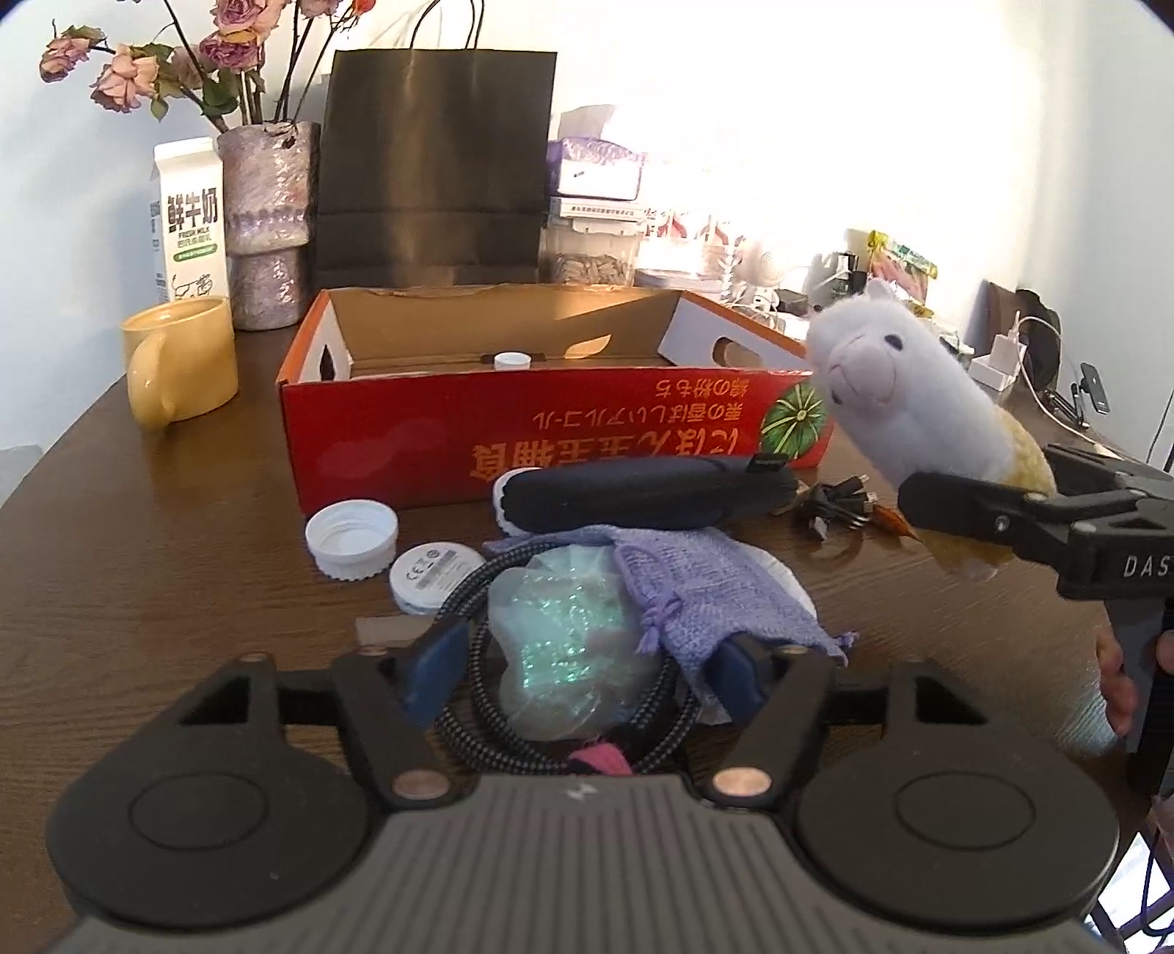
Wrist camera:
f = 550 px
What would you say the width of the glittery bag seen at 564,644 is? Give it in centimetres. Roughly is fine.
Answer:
approximately 4 cm
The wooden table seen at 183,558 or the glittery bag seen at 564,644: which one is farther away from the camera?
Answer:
the wooden table
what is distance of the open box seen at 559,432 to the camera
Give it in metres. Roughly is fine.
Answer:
approximately 0.27 m
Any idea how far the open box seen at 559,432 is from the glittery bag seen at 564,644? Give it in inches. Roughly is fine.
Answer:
approximately 6 in
